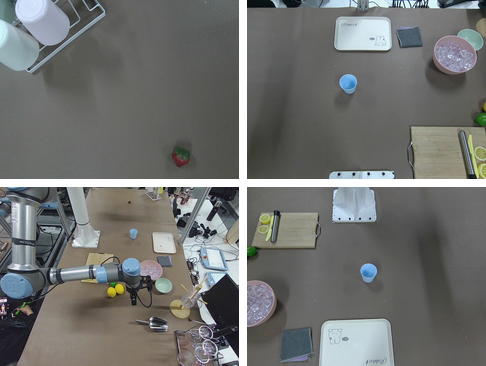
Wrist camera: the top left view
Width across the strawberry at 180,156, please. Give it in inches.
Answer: approximately 1.2 inches
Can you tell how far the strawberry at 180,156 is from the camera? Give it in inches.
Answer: approximately 14.4 inches
